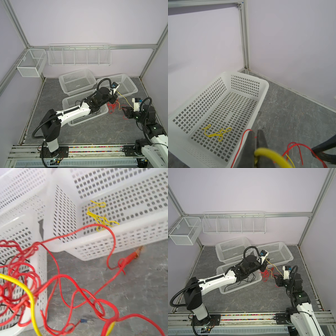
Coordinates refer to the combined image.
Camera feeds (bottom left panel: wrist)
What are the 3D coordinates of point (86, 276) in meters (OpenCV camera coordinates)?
(0.004, 0.050, 0.323)

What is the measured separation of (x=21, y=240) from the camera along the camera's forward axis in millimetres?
390

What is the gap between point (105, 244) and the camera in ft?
0.899

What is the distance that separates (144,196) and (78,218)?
6.44 inches

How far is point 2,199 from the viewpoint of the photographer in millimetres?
616

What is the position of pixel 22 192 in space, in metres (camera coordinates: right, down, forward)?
(-0.256, -0.228, 0.614)

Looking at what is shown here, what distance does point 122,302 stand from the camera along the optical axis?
0.270 meters

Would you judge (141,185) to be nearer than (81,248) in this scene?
No

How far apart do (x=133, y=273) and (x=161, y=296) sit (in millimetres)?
59

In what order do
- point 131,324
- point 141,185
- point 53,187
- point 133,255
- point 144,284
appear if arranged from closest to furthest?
point 131,324 < point 144,284 < point 133,255 < point 53,187 < point 141,185

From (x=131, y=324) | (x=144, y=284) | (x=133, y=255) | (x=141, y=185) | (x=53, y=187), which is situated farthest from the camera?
(x=141, y=185)

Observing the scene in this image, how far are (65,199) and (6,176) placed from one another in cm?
34.0

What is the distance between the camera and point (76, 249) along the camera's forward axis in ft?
0.904

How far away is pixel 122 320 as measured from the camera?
25.3 centimetres

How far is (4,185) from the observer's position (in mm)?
588

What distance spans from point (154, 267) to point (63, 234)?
18.6cm

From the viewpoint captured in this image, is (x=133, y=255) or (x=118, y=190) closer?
(x=133, y=255)

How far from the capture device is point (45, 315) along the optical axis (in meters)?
0.288

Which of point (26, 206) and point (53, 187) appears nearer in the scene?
point (53, 187)

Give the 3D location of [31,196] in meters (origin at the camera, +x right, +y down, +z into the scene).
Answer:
(-0.139, -0.135, 0.392)

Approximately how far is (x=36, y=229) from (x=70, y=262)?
0.361ft

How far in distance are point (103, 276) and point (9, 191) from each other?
0.534 meters

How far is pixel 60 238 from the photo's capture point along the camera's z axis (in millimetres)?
306
